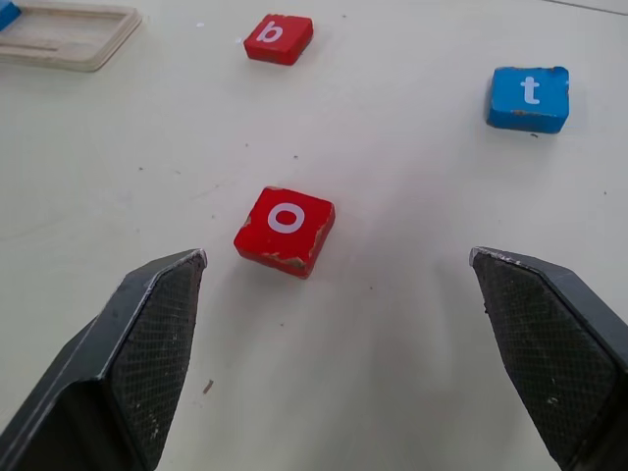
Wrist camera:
If I'm looking through this camera, how far away is the spot at pixel <279, 417>? Reply in plain English.
Looks like 117 mm.
Looking at this photo, is the spot at pixel <104, 228> farther from the camera than the spot at pixel <255, 255>? Return a boolean.
True
Estimate the true distance between the spot at pixel <280, 453> and the spot at pixel <255, 255>. Reply in plain English.
Roughly 63 mm in a straight line.
So how far is the spot at pixel <279, 417> from the spot at pixel <427, 287>? Reply in plain English.
63 mm or so.
depth of the spot at pixel <149, 178>
Reply in plain English.
I'd say 179 mm.
